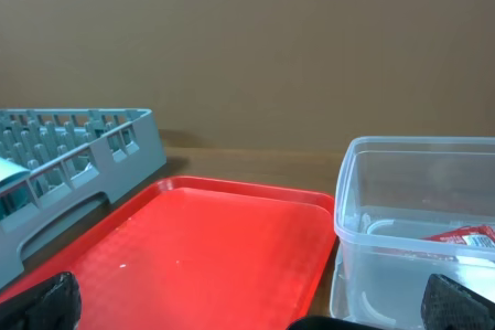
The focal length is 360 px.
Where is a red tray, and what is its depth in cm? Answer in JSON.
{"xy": [196, 266], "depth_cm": 38.7}
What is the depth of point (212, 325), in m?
0.32
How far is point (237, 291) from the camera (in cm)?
34.7
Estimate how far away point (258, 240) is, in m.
0.42
